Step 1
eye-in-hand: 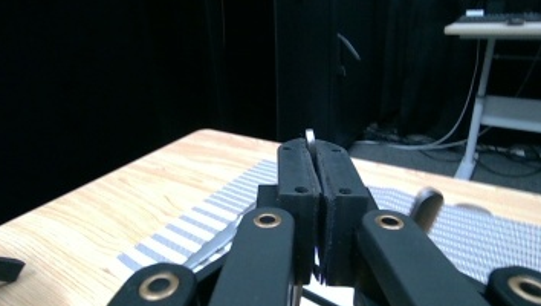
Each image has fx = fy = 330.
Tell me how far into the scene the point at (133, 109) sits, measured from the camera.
1.42 m
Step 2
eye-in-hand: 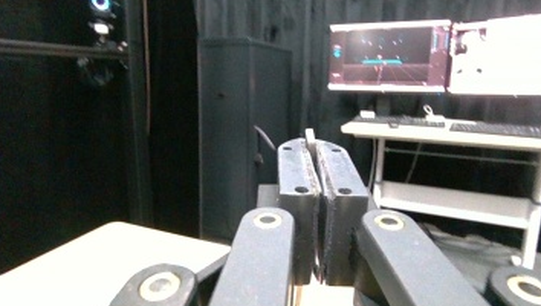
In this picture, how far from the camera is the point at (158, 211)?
1.78 m
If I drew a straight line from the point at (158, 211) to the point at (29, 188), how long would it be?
0.60 m
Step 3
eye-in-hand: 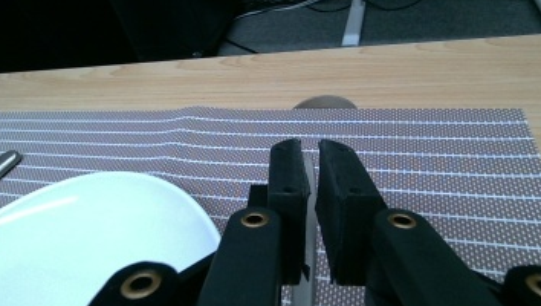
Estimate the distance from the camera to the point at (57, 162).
0.26 m
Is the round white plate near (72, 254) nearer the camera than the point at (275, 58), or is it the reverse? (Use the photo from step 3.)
the round white plate near (72, 254)
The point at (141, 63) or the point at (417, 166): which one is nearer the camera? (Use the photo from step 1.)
the point at (141, 63)
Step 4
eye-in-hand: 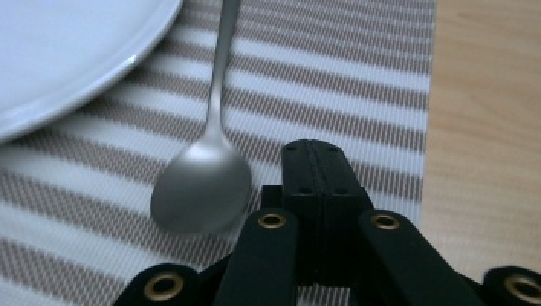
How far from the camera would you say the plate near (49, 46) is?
0.17 m
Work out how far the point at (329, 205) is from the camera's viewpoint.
0.08 m
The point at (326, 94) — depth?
0.15 m
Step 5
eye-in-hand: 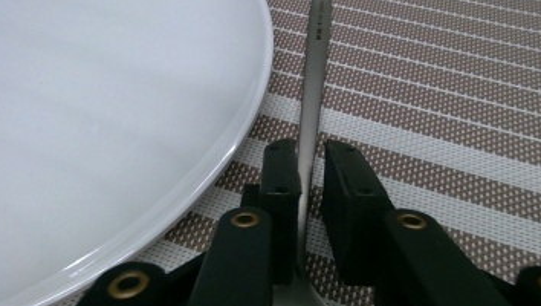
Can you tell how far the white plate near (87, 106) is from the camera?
0.13 m
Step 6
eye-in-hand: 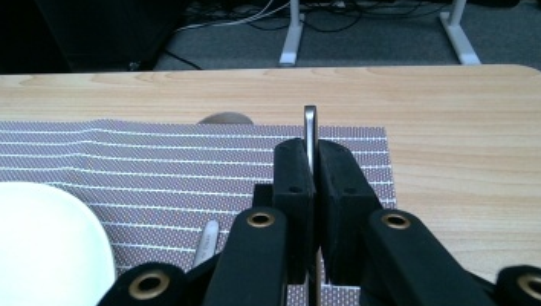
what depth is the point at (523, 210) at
0.18 m
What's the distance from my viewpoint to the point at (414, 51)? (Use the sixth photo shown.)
1.40 m
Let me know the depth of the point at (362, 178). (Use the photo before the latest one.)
0.08 m
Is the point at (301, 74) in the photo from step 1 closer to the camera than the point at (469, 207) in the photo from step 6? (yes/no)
no
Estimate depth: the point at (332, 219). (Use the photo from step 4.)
0.08 m
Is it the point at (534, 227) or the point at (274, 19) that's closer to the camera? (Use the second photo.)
the point at (534, 227)
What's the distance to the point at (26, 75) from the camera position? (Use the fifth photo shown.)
0.14 m
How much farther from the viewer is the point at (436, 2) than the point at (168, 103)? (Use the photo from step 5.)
0.03 m
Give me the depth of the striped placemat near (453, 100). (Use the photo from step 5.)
0.13 m
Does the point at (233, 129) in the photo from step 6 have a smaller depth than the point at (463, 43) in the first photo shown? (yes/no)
yes
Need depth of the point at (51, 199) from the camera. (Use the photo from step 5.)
0.11 m
